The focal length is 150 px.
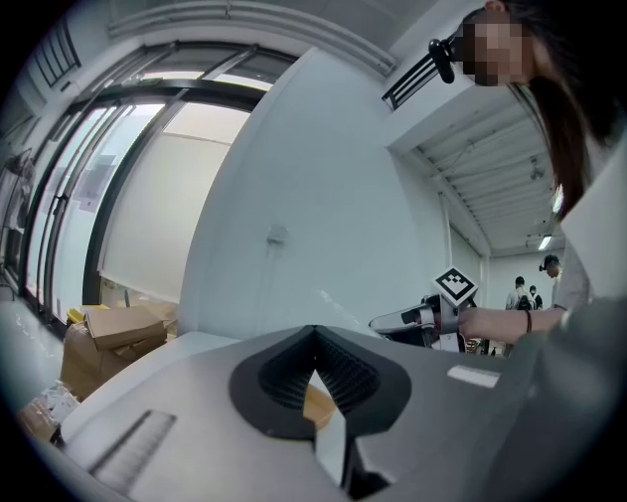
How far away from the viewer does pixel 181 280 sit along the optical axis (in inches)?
30.82

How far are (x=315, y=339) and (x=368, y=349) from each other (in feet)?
0.135

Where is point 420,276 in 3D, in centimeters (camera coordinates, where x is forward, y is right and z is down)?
(114.0, 93.8, 22.6)

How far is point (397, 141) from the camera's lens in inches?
45.96

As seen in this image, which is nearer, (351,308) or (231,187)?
(231,187)

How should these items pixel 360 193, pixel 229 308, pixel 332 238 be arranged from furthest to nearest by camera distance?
1. pixel 360 193
2. pixel 332 238
3. pixel 229 308

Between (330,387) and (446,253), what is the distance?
2.024 metres

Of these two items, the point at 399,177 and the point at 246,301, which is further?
the point at 399,177

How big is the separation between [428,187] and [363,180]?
3.865ft

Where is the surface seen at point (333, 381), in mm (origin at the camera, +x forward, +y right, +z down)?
(80, 13, 86)

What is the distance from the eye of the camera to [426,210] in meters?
1.357

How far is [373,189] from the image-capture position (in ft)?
3.431

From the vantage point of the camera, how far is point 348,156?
1.005m

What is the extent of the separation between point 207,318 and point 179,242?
2.042 feet

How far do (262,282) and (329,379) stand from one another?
638mm

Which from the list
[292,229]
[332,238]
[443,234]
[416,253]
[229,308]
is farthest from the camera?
[443,234]

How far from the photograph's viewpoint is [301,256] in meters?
0.760

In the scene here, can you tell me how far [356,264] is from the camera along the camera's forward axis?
34.68 inches

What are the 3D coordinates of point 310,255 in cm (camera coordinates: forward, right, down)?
(78.0, -1.6, 2.6)

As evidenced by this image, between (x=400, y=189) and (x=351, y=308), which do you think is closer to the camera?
(x=351, y=308)

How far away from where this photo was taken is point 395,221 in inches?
43.15

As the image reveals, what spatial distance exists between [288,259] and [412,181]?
1.536 metres

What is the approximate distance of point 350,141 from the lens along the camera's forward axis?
1.048 meters
